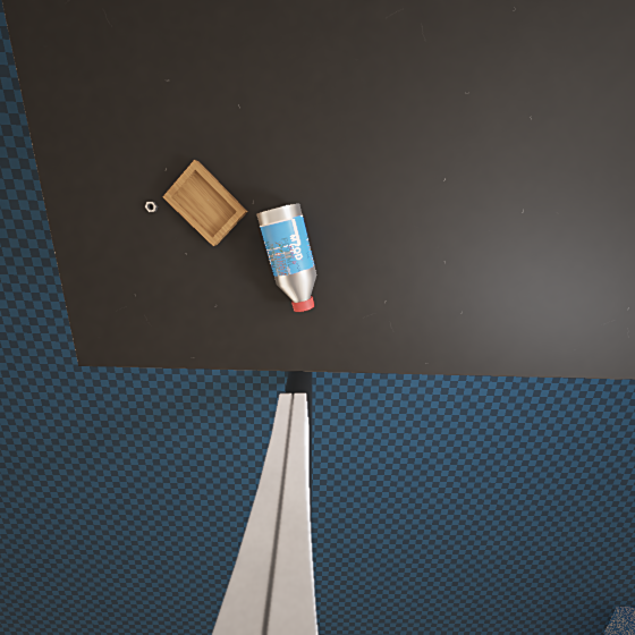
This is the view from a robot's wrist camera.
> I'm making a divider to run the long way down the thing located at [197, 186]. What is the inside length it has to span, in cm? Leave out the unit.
7.1
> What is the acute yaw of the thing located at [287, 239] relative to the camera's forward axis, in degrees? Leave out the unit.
12
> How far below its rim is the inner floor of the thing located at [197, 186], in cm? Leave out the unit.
0.9
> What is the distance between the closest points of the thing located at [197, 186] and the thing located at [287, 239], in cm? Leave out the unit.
1.9
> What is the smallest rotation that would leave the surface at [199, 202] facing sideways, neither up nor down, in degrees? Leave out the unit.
90
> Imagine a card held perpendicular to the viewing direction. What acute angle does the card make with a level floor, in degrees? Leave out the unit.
18
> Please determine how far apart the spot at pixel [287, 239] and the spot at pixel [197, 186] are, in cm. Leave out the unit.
14.6
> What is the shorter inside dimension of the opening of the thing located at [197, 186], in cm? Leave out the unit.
4.9
